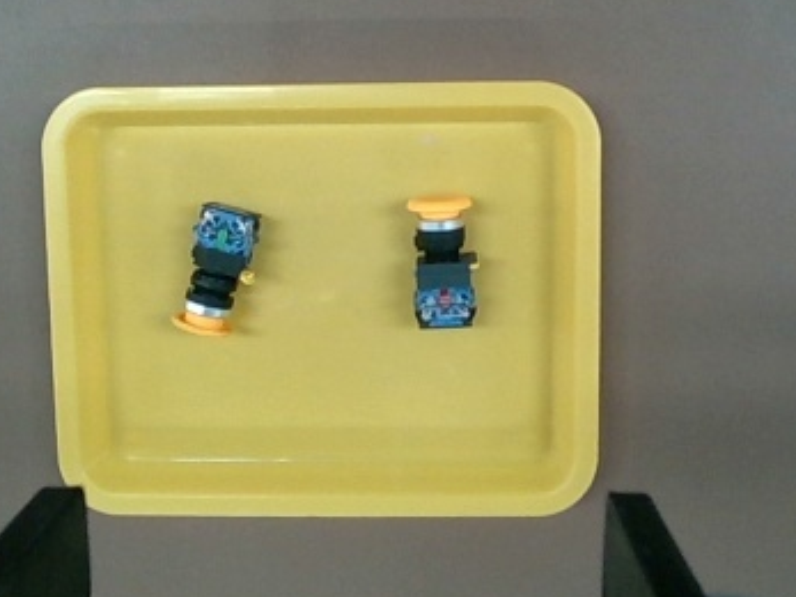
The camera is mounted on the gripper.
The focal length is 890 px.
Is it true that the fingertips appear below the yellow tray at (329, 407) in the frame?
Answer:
Yes.
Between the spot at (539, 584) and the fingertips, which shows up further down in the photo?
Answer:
The spot at (539, 584) is further down in the photo.
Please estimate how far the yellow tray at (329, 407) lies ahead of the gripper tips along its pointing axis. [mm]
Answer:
Approximately 391 millimeters.
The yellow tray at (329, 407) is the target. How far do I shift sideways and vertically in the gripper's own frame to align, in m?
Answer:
Go 0.04 meters left and 0.12 meters down.
